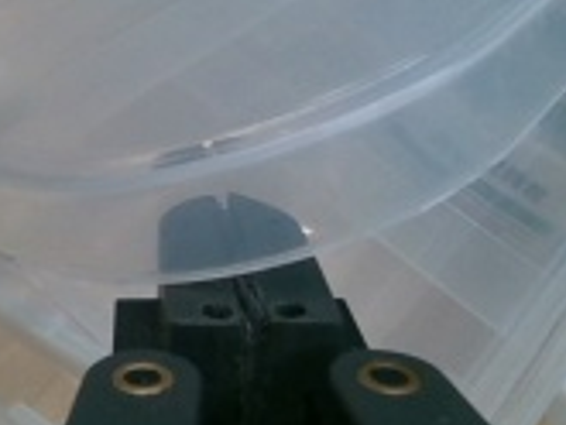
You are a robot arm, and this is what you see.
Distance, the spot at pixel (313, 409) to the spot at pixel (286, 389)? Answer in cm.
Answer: 0.4 cm
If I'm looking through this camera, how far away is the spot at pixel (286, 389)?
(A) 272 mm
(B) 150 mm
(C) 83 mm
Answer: C
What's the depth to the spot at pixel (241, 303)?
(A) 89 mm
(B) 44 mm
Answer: A
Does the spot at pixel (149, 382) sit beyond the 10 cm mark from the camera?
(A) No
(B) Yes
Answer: A
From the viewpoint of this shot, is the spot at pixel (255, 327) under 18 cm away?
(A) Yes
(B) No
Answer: A
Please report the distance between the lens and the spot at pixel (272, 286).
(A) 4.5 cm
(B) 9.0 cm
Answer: B
